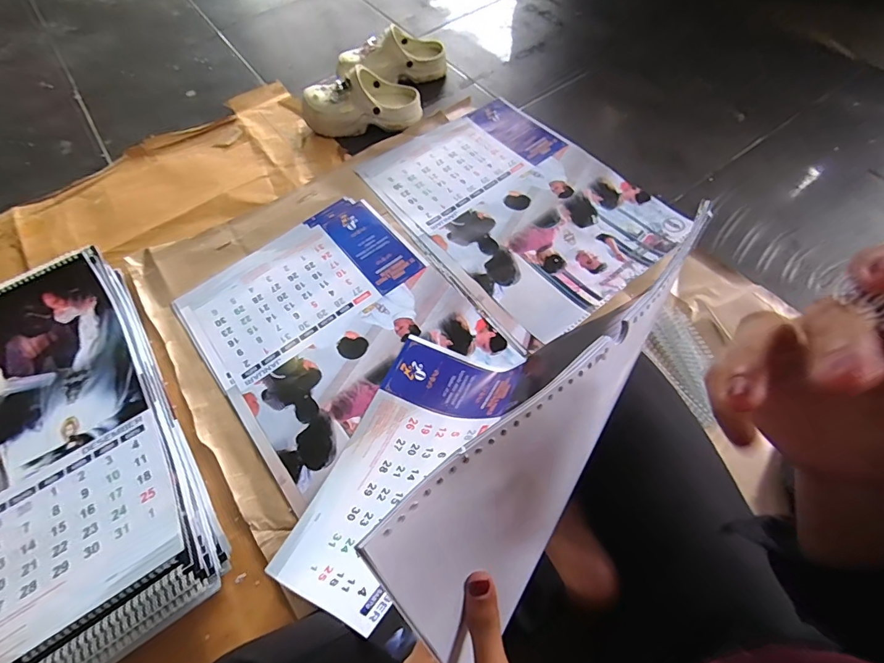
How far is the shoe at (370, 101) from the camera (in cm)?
92.2
